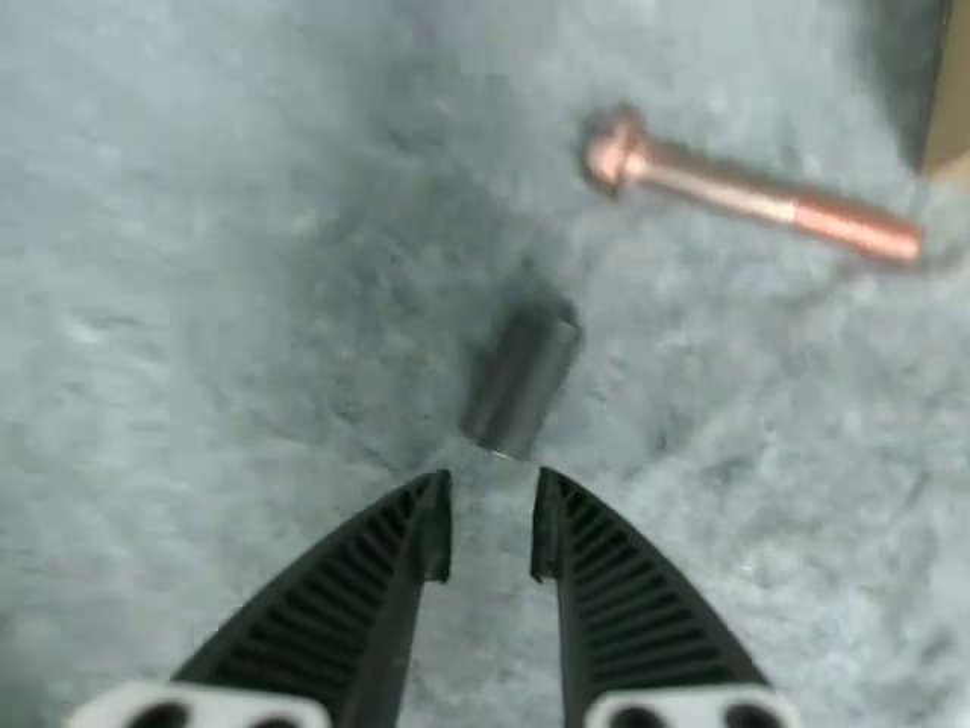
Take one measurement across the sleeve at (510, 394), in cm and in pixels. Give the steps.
Actual size ≈ 4.0 cm
Edges: (485, 448), (556, 299)
Apparent size = sqrt((556 - 485)^2 + (448 - 299)^2) = 165 px
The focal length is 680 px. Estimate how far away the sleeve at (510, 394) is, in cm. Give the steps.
Depth = focal length * actual size / apparent size = 680 * 4.0 / 165 = 16.5 cm
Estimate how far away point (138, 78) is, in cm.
19.3
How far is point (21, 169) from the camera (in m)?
0.199
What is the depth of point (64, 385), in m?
0.193
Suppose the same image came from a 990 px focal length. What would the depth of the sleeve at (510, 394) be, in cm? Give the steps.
Depth = focal length * actual size / apparent size = 990 * 4.0 / 165 = 24.0 cm
